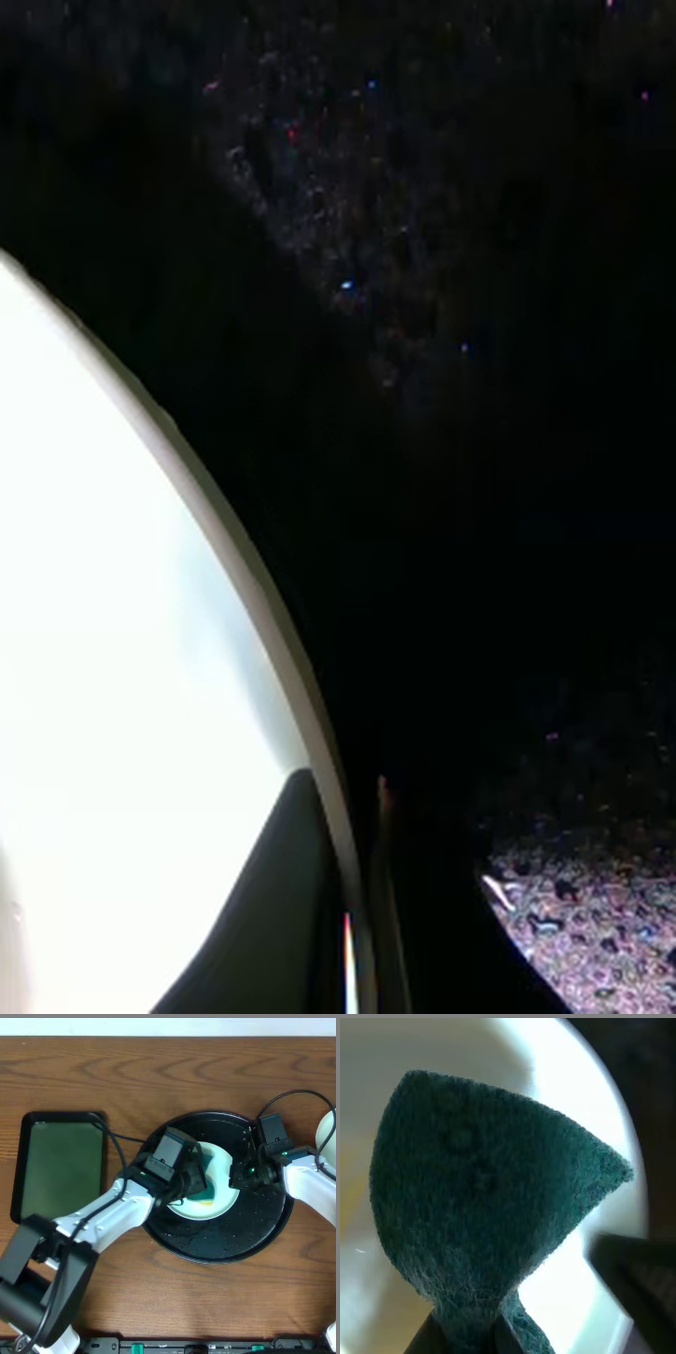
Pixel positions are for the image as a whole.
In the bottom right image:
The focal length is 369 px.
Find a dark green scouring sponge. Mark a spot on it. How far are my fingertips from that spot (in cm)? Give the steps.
Where the fingertips would meet: at (463, 1328), depth ≈ 9.5 cm
Dark green scouring sponge: at (486, 1209), depth ≈ 8.0 cm
Forward = object depth - fingertip depth = 8.0 - 9.5 = -1.5 cm
Right of the fingertips ≈ 0.5 cm
Down from the fingertips ≈ -3.1 cm
Straight-line distance = sqrt(forward^2 + right^2 + down^2) = sqrt((-1.5)^2 + 0.5^2 + (-3.1)^2) = 3.5 cm
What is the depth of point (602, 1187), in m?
0.087
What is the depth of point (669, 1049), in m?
0.186
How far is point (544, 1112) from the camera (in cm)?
8.3
